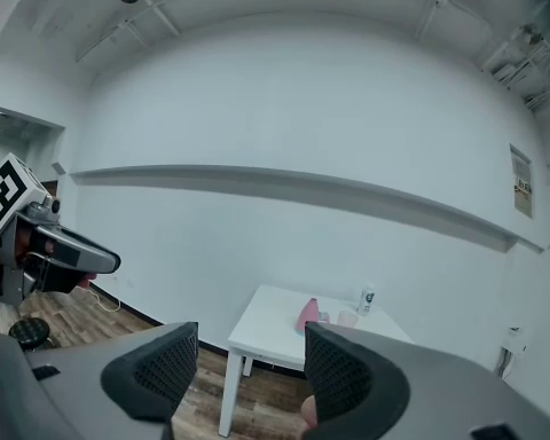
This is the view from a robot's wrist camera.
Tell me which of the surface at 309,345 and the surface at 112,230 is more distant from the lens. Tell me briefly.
Farther: the surface at 112,230
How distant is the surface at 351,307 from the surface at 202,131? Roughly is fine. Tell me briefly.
Straight line: 1512 millimetres.
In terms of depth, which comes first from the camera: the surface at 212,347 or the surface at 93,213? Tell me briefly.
Closer: the surface at 212,347
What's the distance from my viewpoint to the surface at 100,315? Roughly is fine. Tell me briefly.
The depth is 1092 millimetres.
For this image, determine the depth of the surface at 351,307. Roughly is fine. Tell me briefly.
The surface at 351,307 sits about 929 millimetres away.
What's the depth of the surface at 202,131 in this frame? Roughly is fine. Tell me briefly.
The depth is 1123 millimetres.
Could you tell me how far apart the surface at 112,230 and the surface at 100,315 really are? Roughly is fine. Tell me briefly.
Around 931 millimetres, point to point.
